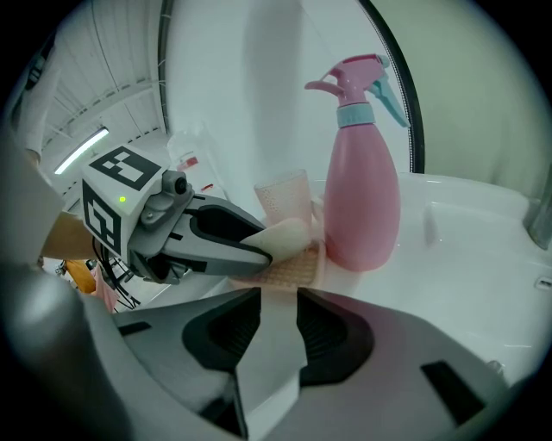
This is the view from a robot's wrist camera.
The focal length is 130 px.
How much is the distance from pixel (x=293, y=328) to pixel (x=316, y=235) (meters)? The distance is about 0.132 m.
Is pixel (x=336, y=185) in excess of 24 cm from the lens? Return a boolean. False
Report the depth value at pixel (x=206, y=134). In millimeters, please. Maybe 746 mm.
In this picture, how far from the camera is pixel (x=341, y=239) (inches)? Depth: 4.7 in.
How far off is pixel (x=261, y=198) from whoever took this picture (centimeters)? 17.6 cm from the camera.
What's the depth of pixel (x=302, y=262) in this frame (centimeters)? 15.8 cm from the camera.
